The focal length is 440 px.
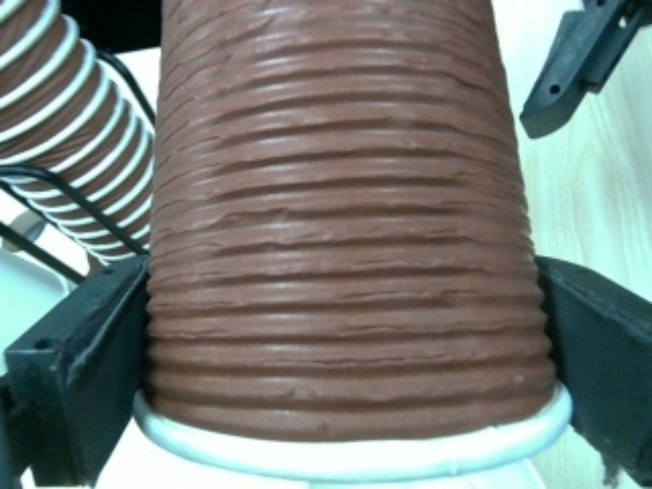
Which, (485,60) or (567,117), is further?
(567,117)

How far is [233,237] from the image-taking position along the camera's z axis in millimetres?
65

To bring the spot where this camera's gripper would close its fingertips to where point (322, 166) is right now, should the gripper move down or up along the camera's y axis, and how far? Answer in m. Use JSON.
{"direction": "up", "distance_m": 0.019}

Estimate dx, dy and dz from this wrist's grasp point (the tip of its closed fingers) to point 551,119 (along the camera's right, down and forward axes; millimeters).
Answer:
(67, -47, 27)

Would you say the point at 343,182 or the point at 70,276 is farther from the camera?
the point at 70,276

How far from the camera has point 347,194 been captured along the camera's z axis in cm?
6.2

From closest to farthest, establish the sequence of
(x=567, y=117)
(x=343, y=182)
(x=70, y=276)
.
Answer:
(x=343, y=182), (x=567, y=117), (x=70, y=276)

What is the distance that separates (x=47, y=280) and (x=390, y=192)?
0.251 m

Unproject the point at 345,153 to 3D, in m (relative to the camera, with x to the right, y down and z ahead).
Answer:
(0.003, -0.013, 0.062)

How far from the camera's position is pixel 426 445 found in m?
0.057

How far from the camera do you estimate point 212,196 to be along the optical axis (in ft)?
0.220

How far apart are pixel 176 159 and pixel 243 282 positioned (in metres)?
0.026

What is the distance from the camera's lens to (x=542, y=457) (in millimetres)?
210

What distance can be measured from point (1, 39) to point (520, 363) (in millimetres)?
235

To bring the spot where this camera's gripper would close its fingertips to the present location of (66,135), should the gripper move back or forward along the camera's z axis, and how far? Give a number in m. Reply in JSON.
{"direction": "forward", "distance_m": 0.107}

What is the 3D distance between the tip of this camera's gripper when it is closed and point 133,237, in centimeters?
21.4

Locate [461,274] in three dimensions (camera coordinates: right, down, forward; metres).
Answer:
(0.019, 0.004, 0.065)

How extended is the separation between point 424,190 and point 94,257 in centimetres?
32.1

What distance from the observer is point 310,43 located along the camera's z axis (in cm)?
6.5

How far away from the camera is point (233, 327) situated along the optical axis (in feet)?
0.205

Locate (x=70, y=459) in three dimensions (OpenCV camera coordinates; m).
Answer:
(-0.037, 0.031, 0.061)

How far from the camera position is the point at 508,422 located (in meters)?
0.063

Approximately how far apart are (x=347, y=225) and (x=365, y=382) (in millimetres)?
21

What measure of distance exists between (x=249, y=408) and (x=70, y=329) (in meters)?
0.029

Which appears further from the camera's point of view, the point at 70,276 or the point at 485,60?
the point at 70,276

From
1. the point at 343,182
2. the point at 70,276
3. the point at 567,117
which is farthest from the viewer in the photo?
the point at 70,276

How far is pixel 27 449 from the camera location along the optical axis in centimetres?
5.7
